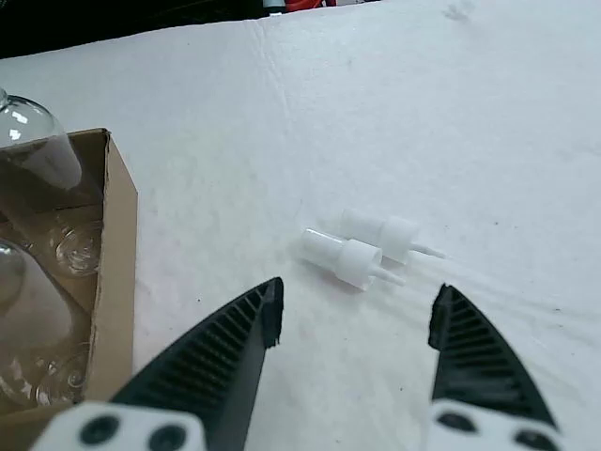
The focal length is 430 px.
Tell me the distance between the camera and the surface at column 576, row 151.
10.7 inches
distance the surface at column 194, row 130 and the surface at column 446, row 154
6.9 inches
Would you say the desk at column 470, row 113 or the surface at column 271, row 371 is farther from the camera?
The desk at column 470, row 113
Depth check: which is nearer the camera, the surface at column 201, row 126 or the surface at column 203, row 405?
The surface at column 203, row 405
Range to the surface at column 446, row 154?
10.9 inches
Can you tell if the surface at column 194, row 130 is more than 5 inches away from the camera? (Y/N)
Y
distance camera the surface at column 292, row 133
11.7 inches
